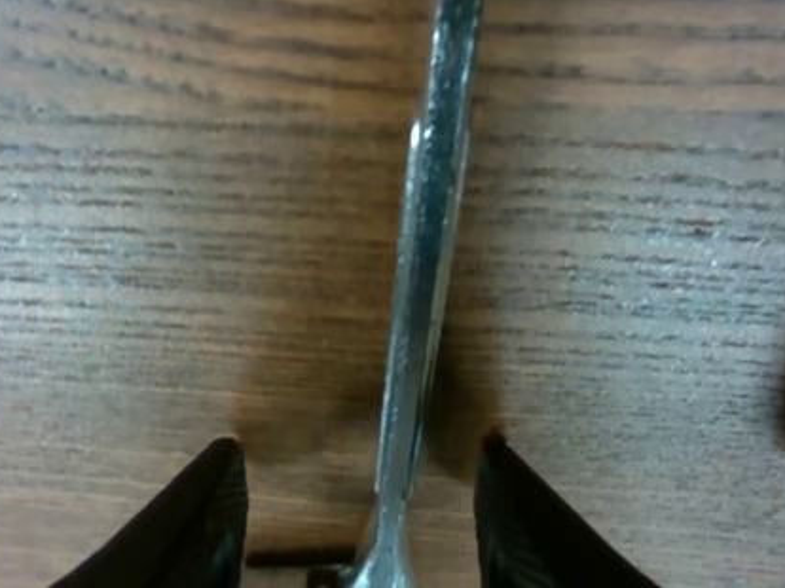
### Report the horizontal and vertical correction that brings the gripper in line with the wrench at (423, 247). Give it in cm. Round it.
Shift it 1 centimeter to the right and 4 centimeters up.

